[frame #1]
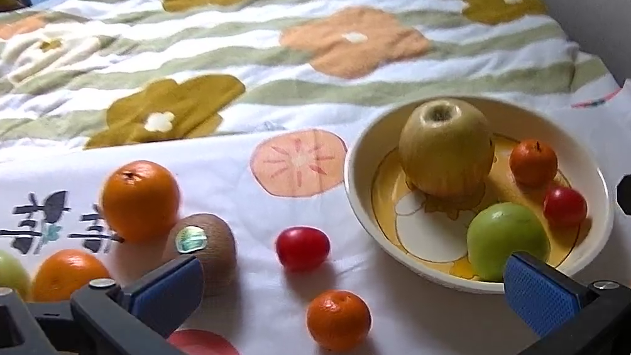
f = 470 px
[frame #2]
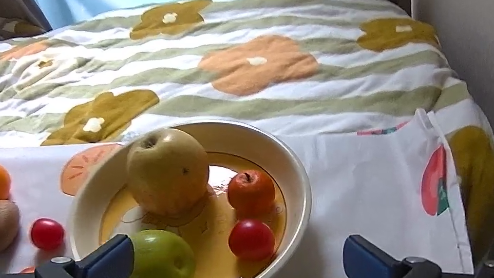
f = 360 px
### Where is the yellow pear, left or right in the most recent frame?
left

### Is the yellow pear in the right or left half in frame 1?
right

